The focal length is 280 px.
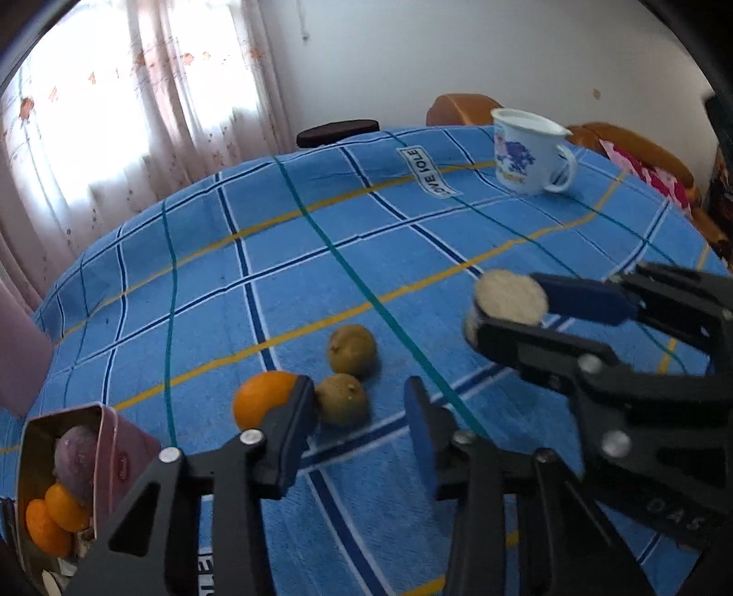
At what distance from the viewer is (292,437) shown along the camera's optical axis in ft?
0.26

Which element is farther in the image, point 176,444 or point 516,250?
point 516,250

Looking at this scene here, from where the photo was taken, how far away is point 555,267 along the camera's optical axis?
0.18 m

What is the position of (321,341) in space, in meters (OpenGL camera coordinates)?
(-0.022, -0.017, -0.166)

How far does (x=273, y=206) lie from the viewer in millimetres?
277

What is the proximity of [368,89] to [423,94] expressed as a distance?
44.0cm

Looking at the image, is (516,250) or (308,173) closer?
(516,250)

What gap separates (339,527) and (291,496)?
0.03 metres

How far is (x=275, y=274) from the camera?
219mm

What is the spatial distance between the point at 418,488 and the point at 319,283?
0.15 m

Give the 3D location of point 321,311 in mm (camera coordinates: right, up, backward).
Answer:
(-24, 1, -183)

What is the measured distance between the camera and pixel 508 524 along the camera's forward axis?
0.08m

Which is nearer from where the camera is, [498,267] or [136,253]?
[498,267]

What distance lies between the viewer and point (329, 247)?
234 mm

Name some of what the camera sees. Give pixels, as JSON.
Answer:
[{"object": "pink tin", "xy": [124, 452]}]

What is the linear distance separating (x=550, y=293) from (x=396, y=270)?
11.6cm

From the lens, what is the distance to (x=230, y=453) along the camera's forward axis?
67 mm

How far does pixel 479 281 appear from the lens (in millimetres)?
110
